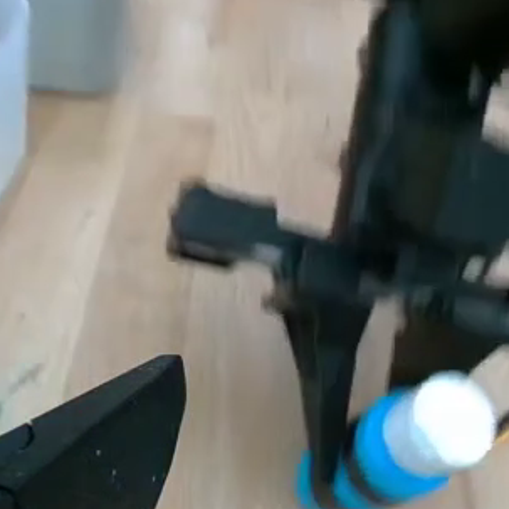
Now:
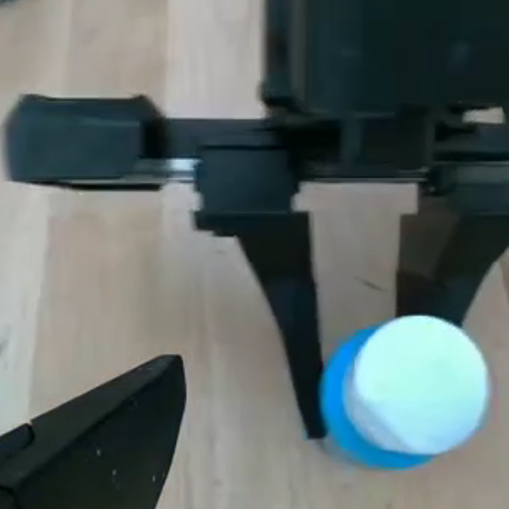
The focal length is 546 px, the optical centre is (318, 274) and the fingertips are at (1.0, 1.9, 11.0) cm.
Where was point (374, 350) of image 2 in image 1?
[424, 394]
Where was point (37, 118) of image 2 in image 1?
[204, 202]
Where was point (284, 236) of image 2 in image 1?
[350, 315]
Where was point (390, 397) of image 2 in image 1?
[434, 427]
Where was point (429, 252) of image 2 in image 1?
[424, 353]
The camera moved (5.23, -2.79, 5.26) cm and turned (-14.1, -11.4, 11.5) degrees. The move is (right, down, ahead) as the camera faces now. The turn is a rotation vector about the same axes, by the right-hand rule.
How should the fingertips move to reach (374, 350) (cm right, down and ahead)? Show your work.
In image 1: (424, 394)
Lens distortion: small
With the camera's turn undone = (424, 394) rotated by (14.1, 11.4, -11.5) degrees = (549, 226)
Disparity in x = 549 - 374 = 175 px
Pixels from centre = 549 - 318 = 231 px
Depth = (focal length × move right - pixels from centre × move ahead) / disparity = (546 × 5.23 - 231 × 5.26) / 175 = (2855.58 - 1215.06) / 175 = 1640.52 / 175 = 9.4 cm
Right of the camera = (x - centre x) × depth / focal length = (374 - 318) × 9.4 / 546 = 1.0 cm
Down from the camera = (y - centre y) × depth / focal length = (350 - 274) × 9.4 / 546 = 1.3 cm
Offset = (right, down, depth) - fingertips = (1.0, 1.3, 9.4) - (1.0, 1.9, 11.0) = (0.0, -0.6, -1.6) cm
Between the fingers? maybe
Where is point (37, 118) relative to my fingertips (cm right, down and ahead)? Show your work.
In image 1: (204, 202)
Lens distortion: small
With the camera's turn undone = (204, 202) rotated by (14.1, 11.4, -11.5) degrees = (284, 77)
Disparity in x = 284 - 37 = 247 px
Pixels from centre = 284 - 318 = -34 px
Depth = (focal length × move right - pixels from centre × move ahead) / disparity = (546 × 5.23 - (-34) × 5.26) / 247 = (2855.58 - (-178.84)) / 247 = 3034.42 / 247 = 12.3 cm
Right of the camera = (x - centre x) × depth / focal length = (37 - 318) × 12.3 / 546 = -6.3 cm
Down from the camera = (y - centre y) × depth / focal length = (118 - 274) × 12.3 / 546 = -3.5 cm
Offset = (right, down, depth) - fingertips = (-6.3, -3.5, 12.3) - (1.0, 1.9, 11.0) = (-7.3, -5.4, 1.3) cm
Between the fingers? no
